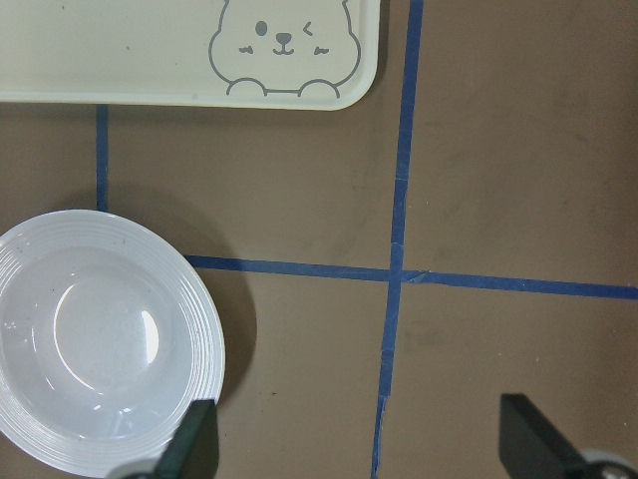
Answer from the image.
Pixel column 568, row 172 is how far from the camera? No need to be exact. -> 0.35 m
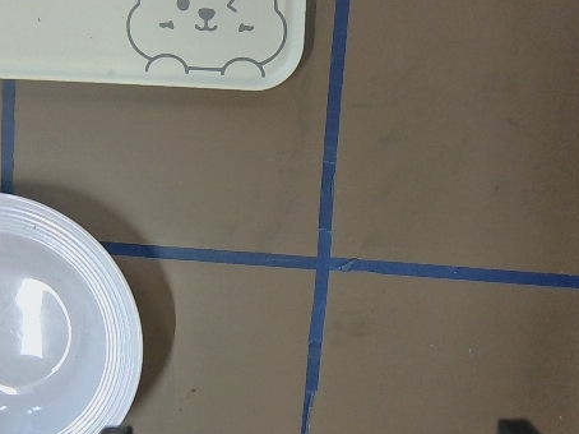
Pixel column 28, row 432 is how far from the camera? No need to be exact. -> 0.45 m
